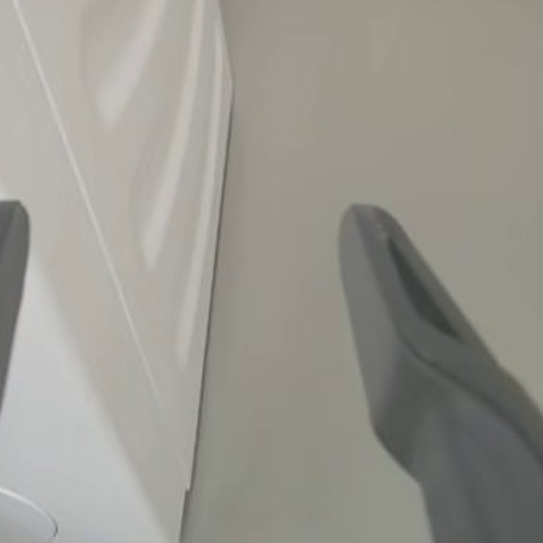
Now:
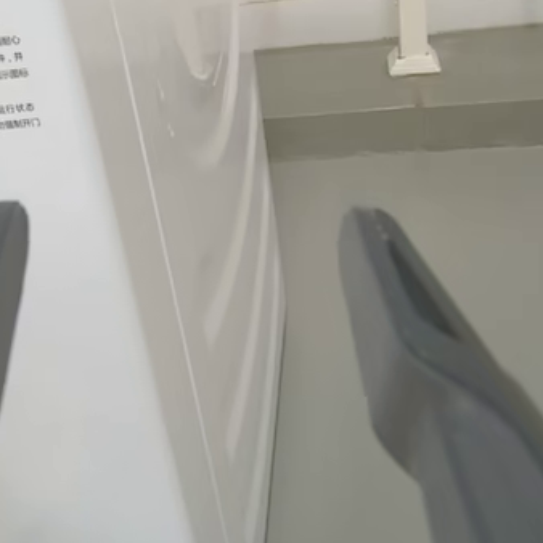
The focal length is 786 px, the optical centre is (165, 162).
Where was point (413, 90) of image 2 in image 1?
out of view
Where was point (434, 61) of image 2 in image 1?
out of view
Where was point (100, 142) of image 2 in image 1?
out of view
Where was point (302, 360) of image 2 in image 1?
[250, 153]
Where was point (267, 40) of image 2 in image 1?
out of view
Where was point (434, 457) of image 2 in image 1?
on the gripper
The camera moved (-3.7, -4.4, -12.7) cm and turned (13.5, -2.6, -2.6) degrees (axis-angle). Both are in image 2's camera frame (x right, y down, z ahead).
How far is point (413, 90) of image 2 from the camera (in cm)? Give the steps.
In image 1: out of view, so can't triangulate
Depth by eye ≈ 116.4 cm
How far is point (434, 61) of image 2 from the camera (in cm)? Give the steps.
In image 1: out of view, so can't triangulate
Depth by eye ≈ 121.1 cm
